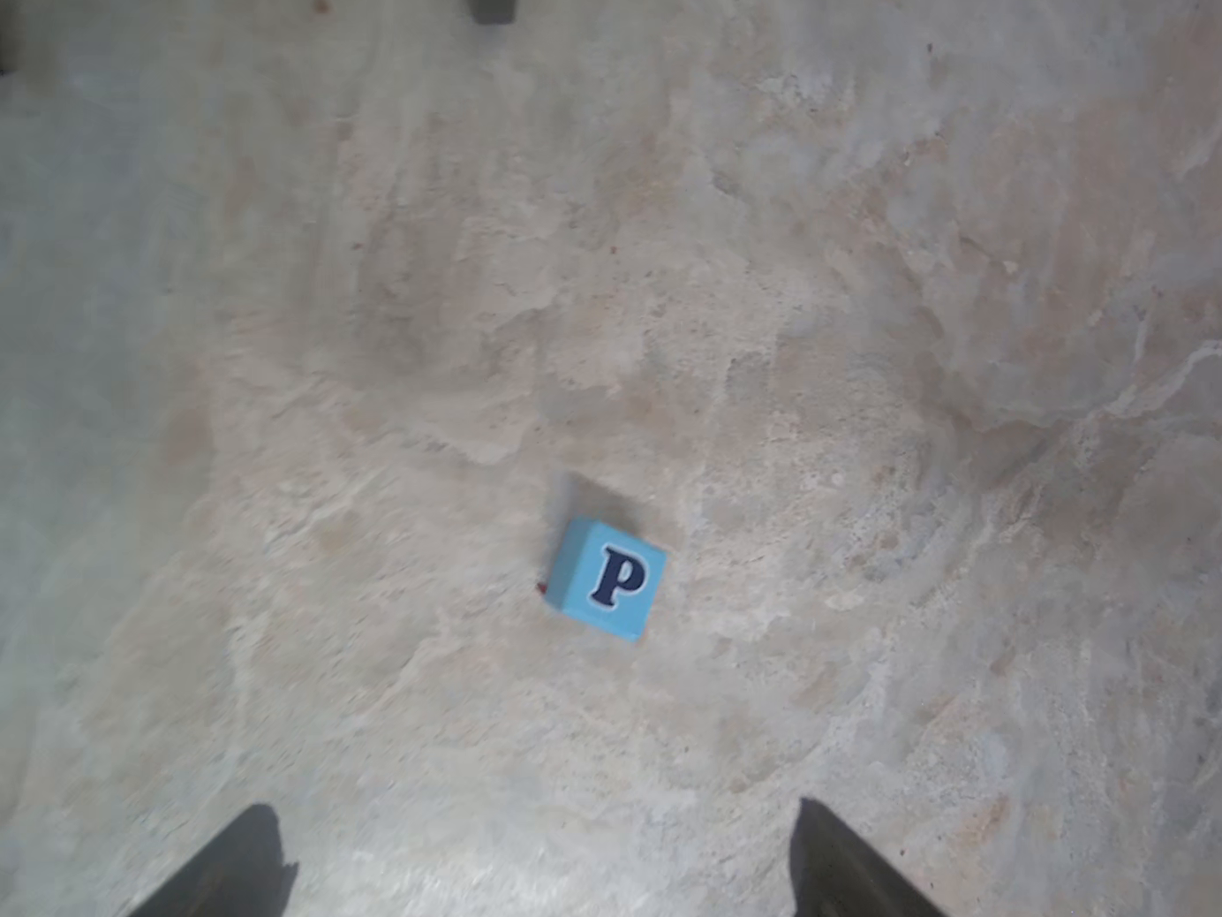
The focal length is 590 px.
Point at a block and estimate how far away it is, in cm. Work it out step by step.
Position in the image: (607, 571)
Opposite edges: (556, 557), (653, 597)
Apparent size = √((653 − 556)² + (597 − 557)²) = 105 px
True size ≈ 3.2 cm
Depth = focal length × true size / apparent size = 590 × 3.2 / 105 = 18.0 cm
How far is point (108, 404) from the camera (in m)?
0.157
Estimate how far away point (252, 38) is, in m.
0.163
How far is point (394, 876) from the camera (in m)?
0.182
